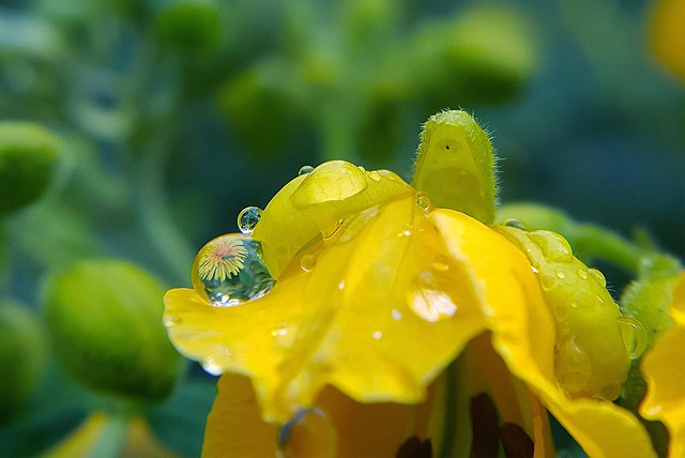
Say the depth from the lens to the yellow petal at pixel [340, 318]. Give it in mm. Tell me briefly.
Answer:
78mm or so.
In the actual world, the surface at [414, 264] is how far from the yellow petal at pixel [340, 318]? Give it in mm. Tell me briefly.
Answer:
roughly 6mm
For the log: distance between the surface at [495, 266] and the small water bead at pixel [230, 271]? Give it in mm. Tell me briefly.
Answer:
I get 15mm.
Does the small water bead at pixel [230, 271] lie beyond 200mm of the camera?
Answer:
no
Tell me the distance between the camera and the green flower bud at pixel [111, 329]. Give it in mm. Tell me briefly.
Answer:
Looks like 107mm.
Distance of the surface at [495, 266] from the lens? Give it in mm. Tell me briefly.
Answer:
About 79mm from the camera.
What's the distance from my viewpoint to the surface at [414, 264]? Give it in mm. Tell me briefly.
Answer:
It's 81mm away.
